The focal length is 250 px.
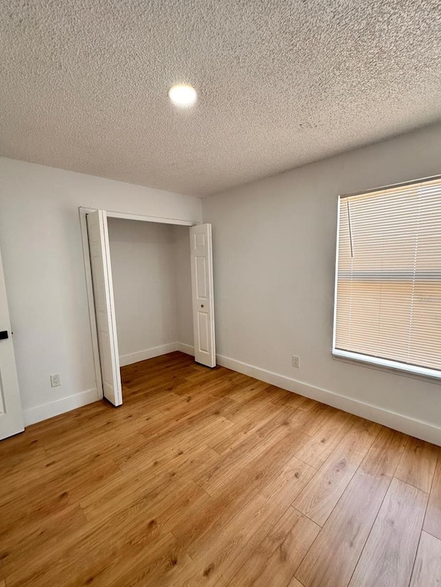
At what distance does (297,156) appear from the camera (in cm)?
239

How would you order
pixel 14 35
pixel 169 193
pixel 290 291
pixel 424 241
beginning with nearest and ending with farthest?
pixel 14 35, pixel 424 241, pixel 290 291, pixel 169 193

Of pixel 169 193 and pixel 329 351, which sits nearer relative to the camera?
pixel 329 351

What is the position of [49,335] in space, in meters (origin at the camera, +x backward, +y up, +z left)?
(-2.49, -0.44, 1.77)

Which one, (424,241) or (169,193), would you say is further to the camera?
(169,193)

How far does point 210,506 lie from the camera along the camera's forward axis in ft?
4.92

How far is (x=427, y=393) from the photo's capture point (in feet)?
6.66

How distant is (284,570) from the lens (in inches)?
46.0

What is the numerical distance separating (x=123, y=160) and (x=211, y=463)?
2781mm

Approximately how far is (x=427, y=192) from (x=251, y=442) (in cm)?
248

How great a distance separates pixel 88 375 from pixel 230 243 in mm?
2412

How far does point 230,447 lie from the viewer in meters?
2.02

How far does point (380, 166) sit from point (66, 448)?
11.9 feet

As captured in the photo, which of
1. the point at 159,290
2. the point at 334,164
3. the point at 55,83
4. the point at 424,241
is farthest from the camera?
the point at 159,290

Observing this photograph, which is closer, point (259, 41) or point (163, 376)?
point (259, 41)

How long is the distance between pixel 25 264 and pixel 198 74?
221cm

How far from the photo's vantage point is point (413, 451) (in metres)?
1.94

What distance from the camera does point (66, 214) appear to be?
2.57 meters

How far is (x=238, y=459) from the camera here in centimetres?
188

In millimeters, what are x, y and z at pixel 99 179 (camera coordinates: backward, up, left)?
(-2785, 1287, 1369)

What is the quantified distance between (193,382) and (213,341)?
2.18 feet

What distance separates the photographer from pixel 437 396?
198 cm

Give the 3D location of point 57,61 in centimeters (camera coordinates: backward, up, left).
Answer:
(-121, 113, 80)
